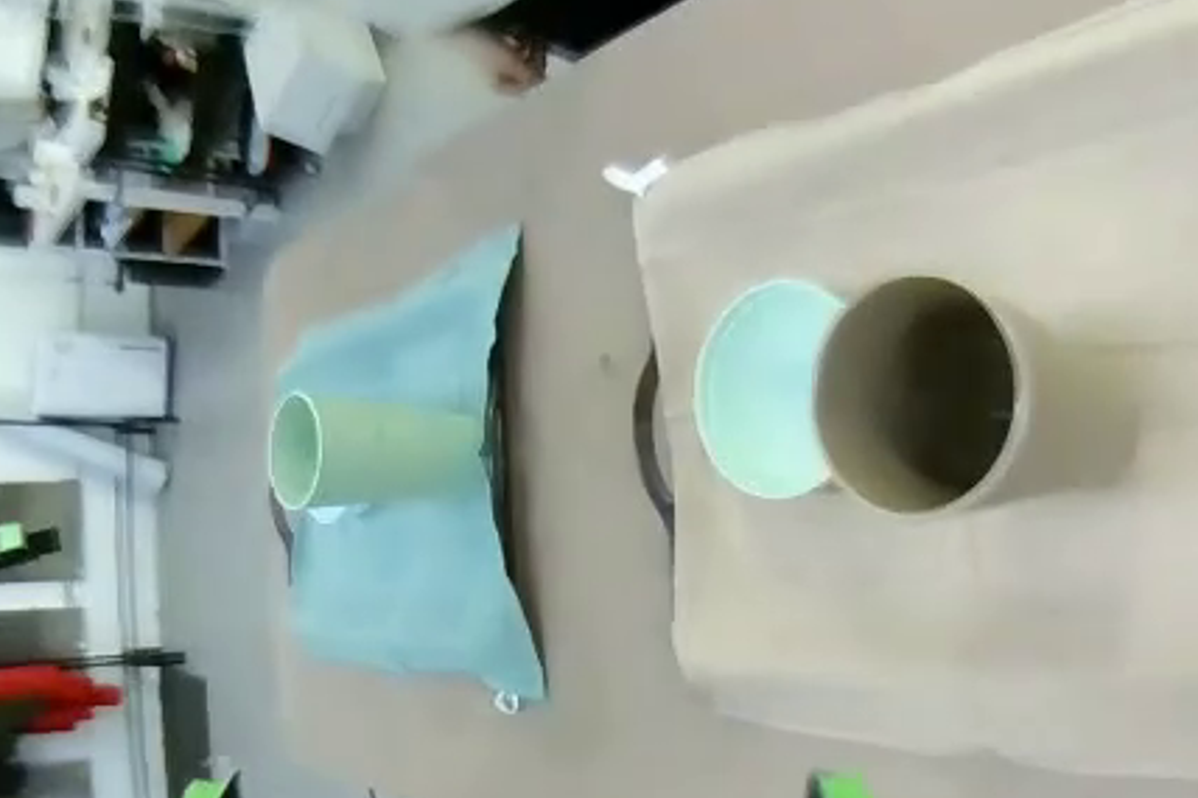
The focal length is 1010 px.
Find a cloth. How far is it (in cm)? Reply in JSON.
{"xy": [1160, 620], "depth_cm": 38.3}
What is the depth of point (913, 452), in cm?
39.7
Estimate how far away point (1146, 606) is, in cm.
38.9
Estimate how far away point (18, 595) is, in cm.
395.0
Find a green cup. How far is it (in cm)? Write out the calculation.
Pixel: (340, 452)
Edges: (270, 450), (480, 450)
Size in the image = 480 - 270 = 210 px
Physical size ≈ 16.4 cm
Distance from the camera = focal length · physical size / size in the image = 1010 · 16.4 / 210 = 78.9 cm
